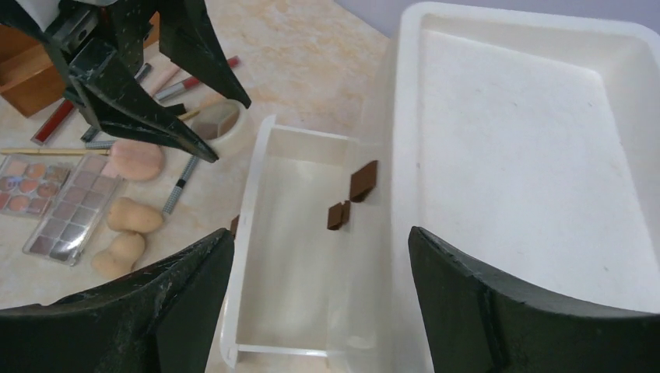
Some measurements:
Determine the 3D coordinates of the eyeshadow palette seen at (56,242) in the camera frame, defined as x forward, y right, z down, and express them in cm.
(36.8, -30.3, 6.0)
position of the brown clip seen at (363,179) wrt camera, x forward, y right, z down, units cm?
(24.2, 2.3, -0.7)
